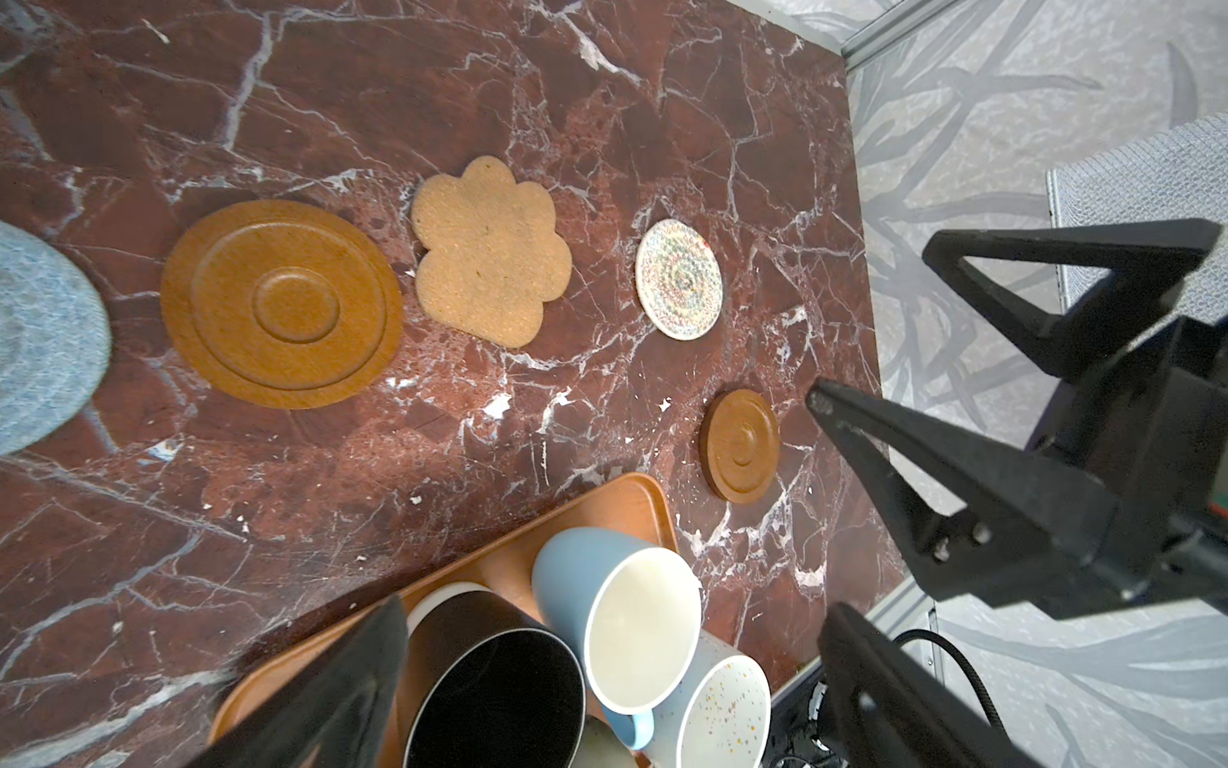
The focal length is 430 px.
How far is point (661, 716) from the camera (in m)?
0.28
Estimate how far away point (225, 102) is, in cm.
23.8
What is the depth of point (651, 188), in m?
0.40
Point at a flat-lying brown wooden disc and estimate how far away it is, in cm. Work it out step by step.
Location: (279, 283)
Opposite edges: (281, 201), (281, 407)
Size in the image = 407 − 201 = 206 px
True size ≈ 10.7 cm
Depth = focal length × true size ÷ size in the image = 430 × 10.7 ÷ 206 = 22.3 cm
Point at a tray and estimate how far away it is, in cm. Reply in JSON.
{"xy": [629, 507], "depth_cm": 36.8}
